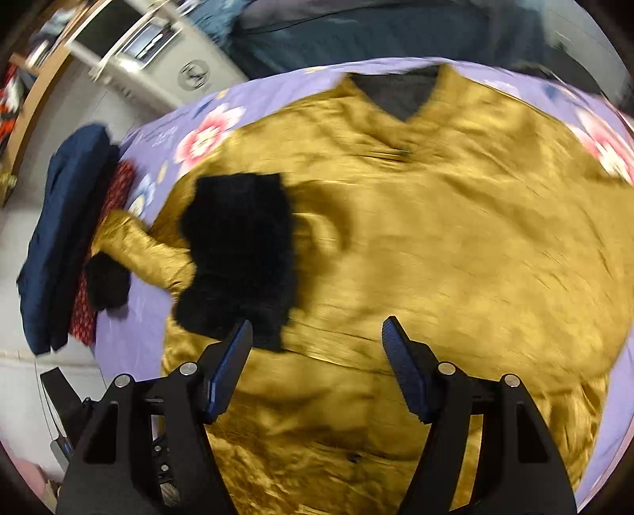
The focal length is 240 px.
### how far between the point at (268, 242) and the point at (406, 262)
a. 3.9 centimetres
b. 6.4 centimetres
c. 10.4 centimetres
c. 10.4 centimetres

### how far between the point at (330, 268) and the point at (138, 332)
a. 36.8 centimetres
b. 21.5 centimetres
a. 36.8 centimetres

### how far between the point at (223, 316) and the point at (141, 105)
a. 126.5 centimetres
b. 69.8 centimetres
a. 126.5 centimetres

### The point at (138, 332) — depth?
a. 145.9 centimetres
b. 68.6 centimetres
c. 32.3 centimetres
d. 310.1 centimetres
c. 32.3 centimetres

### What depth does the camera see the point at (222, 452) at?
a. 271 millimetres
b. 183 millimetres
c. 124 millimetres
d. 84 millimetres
b. 183 millimetres

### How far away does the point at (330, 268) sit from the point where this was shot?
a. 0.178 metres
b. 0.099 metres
a. 0.178 metres

